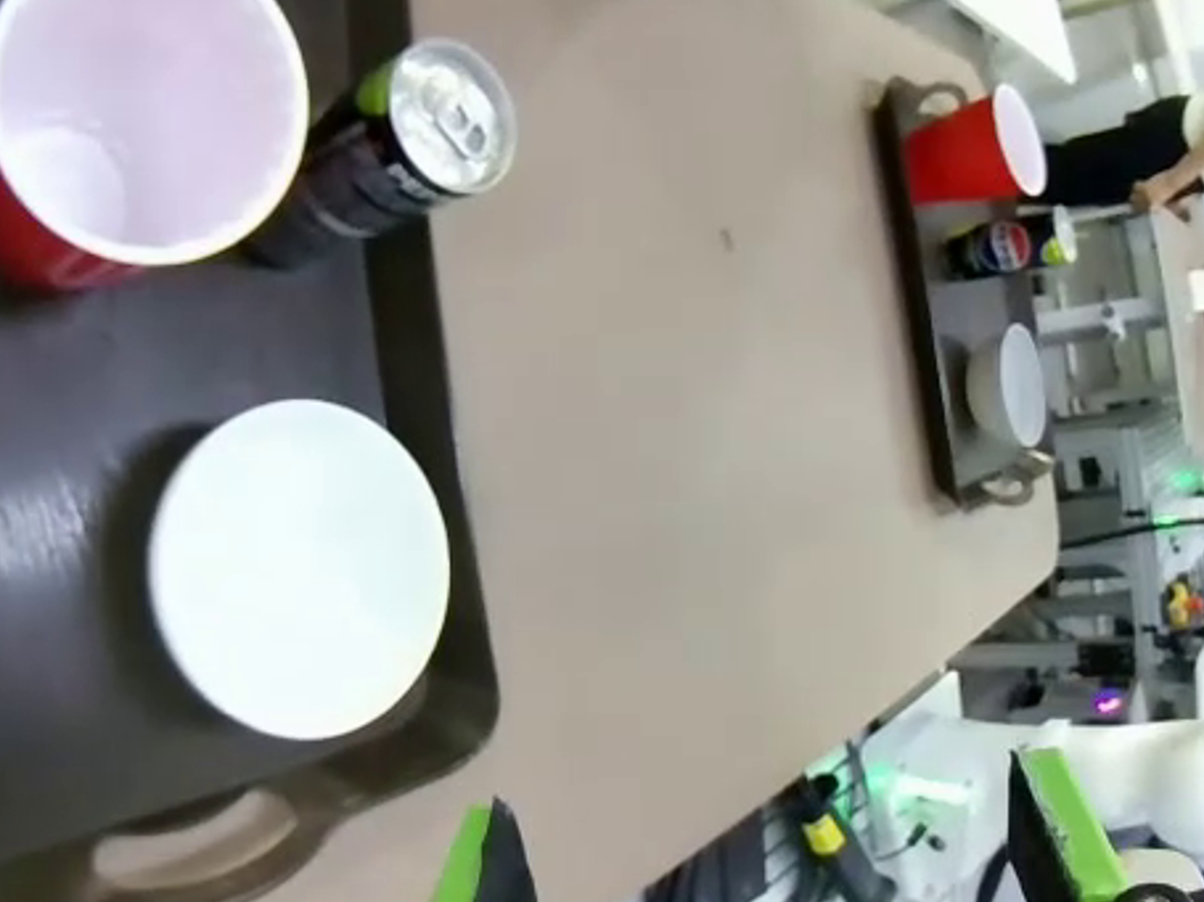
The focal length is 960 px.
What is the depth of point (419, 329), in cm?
38.6
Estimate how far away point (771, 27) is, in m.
0.685
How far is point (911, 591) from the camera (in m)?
0.767
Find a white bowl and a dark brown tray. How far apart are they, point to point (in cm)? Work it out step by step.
White bowl: pixel (1004, 371), depth: about 83.9 cm
Dark brown tray: pixel (46, 734), depth: about 25.5 cm
Difference across the image: about 50.5 cm
Depth difference = 83.9 - 25.5 = 58.4 cm
Straight-line distance = sqrt(difference across the image^2 + depth difference^2) = sqrt(50.5^2 + 58.4^2) = 77.2 cm
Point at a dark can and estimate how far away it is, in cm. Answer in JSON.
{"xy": [422, 138], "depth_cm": 27.4}
